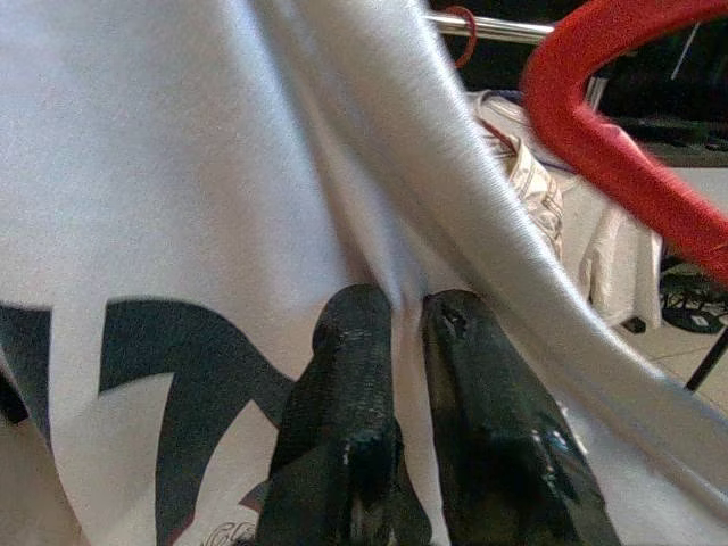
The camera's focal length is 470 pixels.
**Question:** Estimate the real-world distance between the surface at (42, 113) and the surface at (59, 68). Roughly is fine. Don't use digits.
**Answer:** One centimetre.

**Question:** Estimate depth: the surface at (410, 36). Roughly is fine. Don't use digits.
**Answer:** Seven centimetres.

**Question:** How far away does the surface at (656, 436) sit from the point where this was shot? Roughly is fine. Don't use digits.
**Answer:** Nine centimetres.

